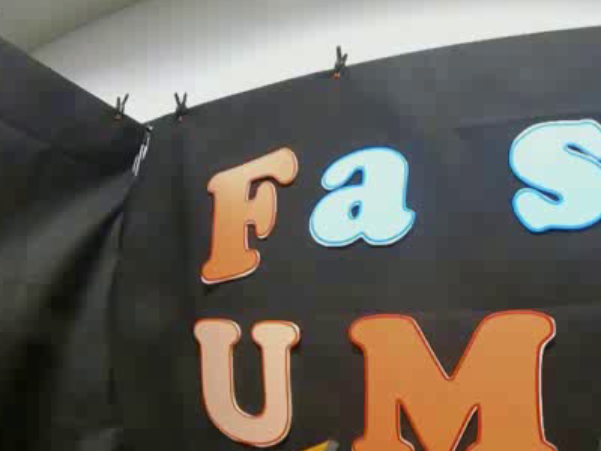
Input: Depth of point (449, 134) from the viewer?
A. 1952 millimetres
B. 971 millimetres
C. 483 millimetres
D. 3926 millimetres
Output: B. 971 millimetres
Input: Depth of point (475, 226) from the viewer?
A. 1727 millimetres
B. 855 millimetres
Output: B. 855 millimetres
Input: Depth of point (412, 275) from the viewer?
A. 887 millimetres
B. 625 millimetres
Output: A. 887 millimetres
Input: Depth of point (170, 448) from the viewer?
A. 1079 millimetres
B. 404 millimetres
C. 660 millimetres
D. 1763 millimetres
Output: A. 1079 millimetres
Input: Depth of point (499, 154) from the viewer?
A. 885 millimetres
B. 475 millimetres
Output: A. 885 millimetres
Input: Depth of point (492, 102) from the viewer?
A. 1653 millimetres
B. 953 millimetres
Output: B. 953 millimetres
Input: How far does the camera sit from point (244, 115)?
A. 1399 millimetres
B. 499 millimetres
C. 298 millimetres
D. 835 millimetres
Output: A. 1399 millimetres
Input: In three-dimensional space, how far apart are point (499, 154) and point (170, 448)?
A. 283 millimetres
B. 553 millimetres
C. 1081 millimetres
Output: C. 1081 millimetres
